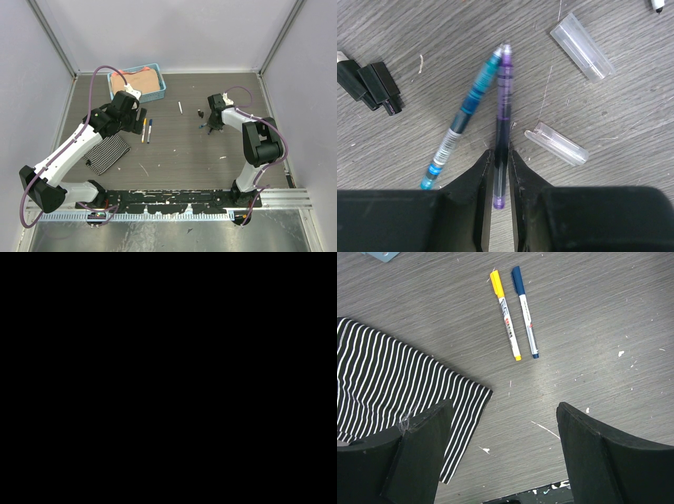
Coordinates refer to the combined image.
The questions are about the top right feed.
Q: What is the depth value of the table @ x=610, y=110? No need to be exact.
A: 133 mm
Q: What is the distance between the camera and the purple pen @ x=504, y=100? No need to be exact.
A: 131 mm
Q: What distance is the point at x=424, y=56 from the camera at? No need to be exact.
A: 129 mm
Q: Find the real distance, not the image one, between the point at x=637, y=157 and the table @ x=610, y=110. No need to be exact.
A: 42 mm
Q: Less than 300 mm from the camera: is that where the point at x=388, y=10 is?
A: yes
Q: Can you tell how far the point at x=562, y=161 is from the camera? No need to be exact.
A: 151 mm
